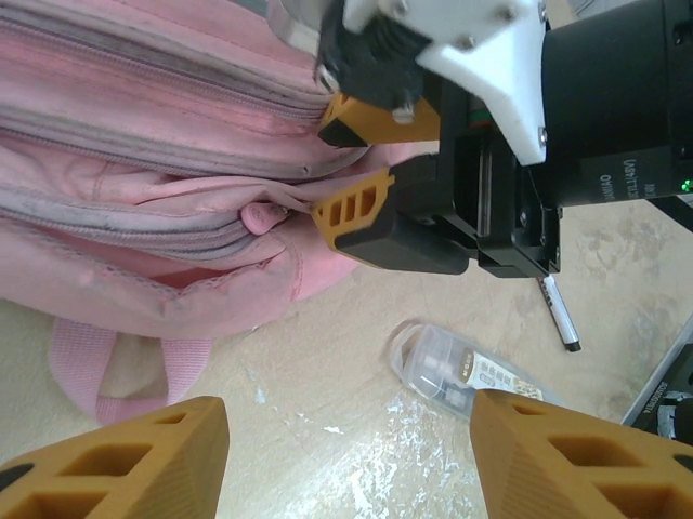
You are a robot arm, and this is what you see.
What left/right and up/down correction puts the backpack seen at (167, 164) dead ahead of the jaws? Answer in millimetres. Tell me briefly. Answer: 75 mm to the left and 31 mm up.
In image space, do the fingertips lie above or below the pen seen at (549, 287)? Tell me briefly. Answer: In the picture, the fingertips are below the pen seen at (549, 287).
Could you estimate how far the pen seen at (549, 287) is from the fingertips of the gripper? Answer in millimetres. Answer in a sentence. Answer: That's about 290 mm.
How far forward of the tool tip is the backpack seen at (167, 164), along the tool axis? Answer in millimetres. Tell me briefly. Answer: 102 mm ahead.
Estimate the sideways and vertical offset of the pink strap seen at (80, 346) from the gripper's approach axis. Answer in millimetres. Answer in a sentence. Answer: Move the gripper 116 mm to the left and 42 mm down.
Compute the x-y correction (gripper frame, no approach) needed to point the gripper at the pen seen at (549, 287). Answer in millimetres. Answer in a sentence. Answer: Aligning the claw with the pen seen at (549, 287) in gripper coordinates takes 158 mm to the right and 95 mm down.
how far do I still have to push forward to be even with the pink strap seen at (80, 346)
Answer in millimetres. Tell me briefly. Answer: About 76 mm along the axis.
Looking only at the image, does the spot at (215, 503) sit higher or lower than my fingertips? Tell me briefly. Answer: The spot at (215, 503) is lower in the image.
